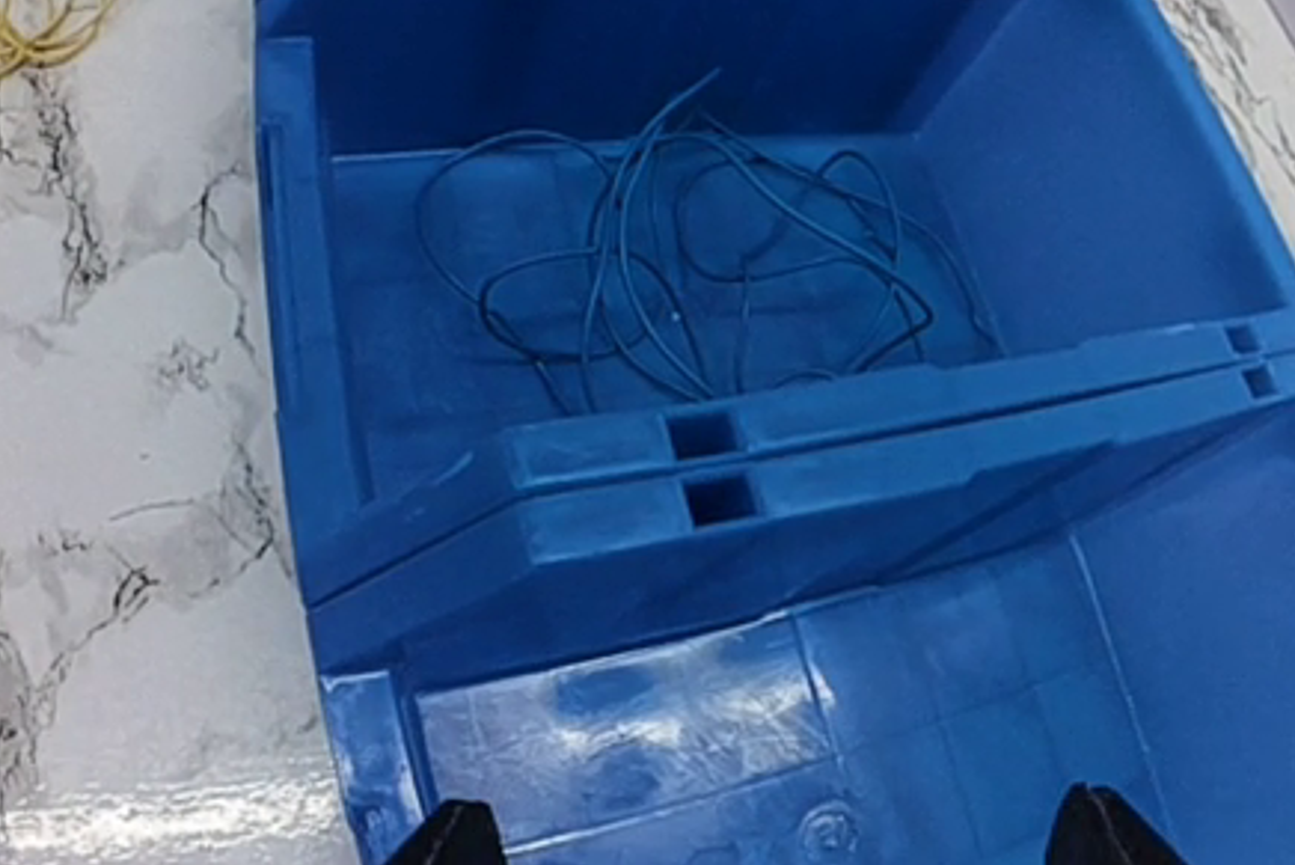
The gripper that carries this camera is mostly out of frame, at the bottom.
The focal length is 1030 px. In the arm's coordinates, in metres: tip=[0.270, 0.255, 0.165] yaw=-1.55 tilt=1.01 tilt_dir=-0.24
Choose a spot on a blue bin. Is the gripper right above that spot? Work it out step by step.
Blue bin: at (773, 720)
Where the gripper would land: (538, 848)
Offset right in the image ≈ 0.060 m
Offset up in the image ≈ 0.035 m
Image right, in the arm's axes = (cos(yaw), sin(yaw)) = (cos(-1.55), sin(-1.55)) = (0.021, -1.000)
Image up, in the arm's axes = (-sin(yaw), cos(yaw)) = (1.000, 0.021)
Move = offset right × image right + offset up × image up = 0.060 × (0.021, -1.000) + 0.035 × (1.000, 0.021) = (0.036, -0.059) m
Goal = tip + move = (0.270, 0.255) + (0.036, -0.059) = (0.306, 0.196) m
Distance to move = √(0.036² + (-0.059)²) = 0.069 m
Lined up (within 0.02 m)? 0.069 ≥ 0.02, so no
